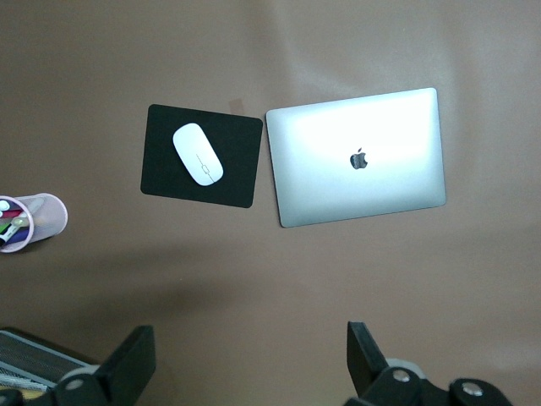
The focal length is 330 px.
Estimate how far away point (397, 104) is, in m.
0.575
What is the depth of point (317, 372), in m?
0.634
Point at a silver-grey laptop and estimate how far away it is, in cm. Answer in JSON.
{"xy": [361, 156], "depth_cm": 58.4}
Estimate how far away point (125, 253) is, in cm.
61.2
